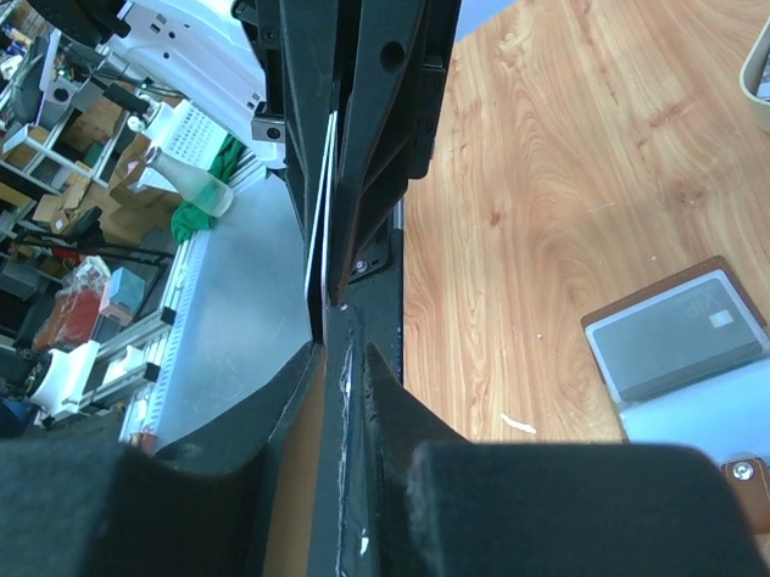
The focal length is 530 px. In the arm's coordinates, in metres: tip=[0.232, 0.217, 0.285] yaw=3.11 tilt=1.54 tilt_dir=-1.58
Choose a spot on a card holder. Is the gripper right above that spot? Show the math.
Card holder: pixel (766, 492)
Where the gripper would land: (635, 529)
Offset right in the picture ≈ 0.075 m
Offset up in the picture ≈ 0.001 m
Picture right, in the arm's axes = (cos(yaw), sin(yaw)) = (cos(3.11), sin(3.11)) = (-1.000, 0.032)
Picture up, in the arm's axes = (-sin(yaw), cos(yaw)) = (-0.032, -1.000)
Move = offset right × picture right + offset up × picture up = 0.075 × (-1.000, 0.032) + 0.001 × (-0.032, -1.000) = (-0.075, 0.001) m
Target = tip + move = (0.232, 0.217) + (-0.075, 0.001) = (0.157, 0.218) m
Distance to move = √((-0.075)² + 0.001²) = 0.075 m
Lined up (within 0.02 m)? 0.075 ≥ 0.02, so no
